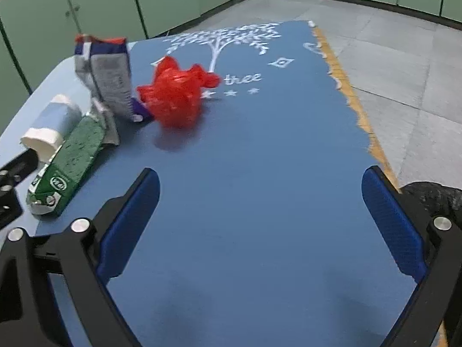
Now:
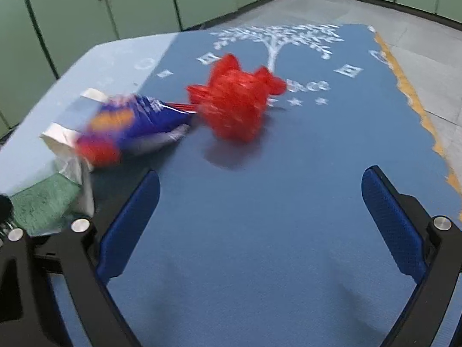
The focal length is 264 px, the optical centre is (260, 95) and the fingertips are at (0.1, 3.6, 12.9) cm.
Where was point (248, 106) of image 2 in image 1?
[182, 97]
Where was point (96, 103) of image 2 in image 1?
[64, 106]
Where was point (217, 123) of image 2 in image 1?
[159, 115]
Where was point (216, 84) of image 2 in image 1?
[157, 82]
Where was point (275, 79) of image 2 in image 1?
[208, 73]
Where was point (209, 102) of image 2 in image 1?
[153, 97]
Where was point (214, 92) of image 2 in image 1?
[155, 89]
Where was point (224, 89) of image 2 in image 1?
[161, 84]
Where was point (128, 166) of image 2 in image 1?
[96, 159]
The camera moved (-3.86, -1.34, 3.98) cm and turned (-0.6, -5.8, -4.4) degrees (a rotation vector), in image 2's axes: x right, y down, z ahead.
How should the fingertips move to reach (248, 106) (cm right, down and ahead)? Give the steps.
Match in image 1: (182, 97)
Lens distortion: too large to triangulate
Estimated depth ≈ 20.0 cm
Right of the camera = (x - centre x) * depth / focal length = (248 - 260) * 20.0 / 264 = -0.9 cm
Down from the camera = (y - centre y) * depth / focal length = (106 - 95) * 20.0 / 264 = 0.8 cm
Offset = (right, down, depth) - fingertips = (-0.9, 0.8, 20.0) - (0.1, 3.6, 12.9) = (-1.0, -2.8, 7.1) cm
Between the fingers? no
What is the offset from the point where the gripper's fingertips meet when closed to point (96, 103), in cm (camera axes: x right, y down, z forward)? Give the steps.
Match in image 1: (64, 106)
Lens distortion: too large to triangulate
Estimated depth ≈ 23.0 cm
Right of the camera ≈ -16.6 cm
Down from the camera ≈ 0.8 cm
Offset = (right, down, depth) - fingertips = (-16.6, 0.8, 23.0) - (0.1, 3.6, 12.9) = (-16.7, -2.8, 10.1) cm
Between the fingers? no
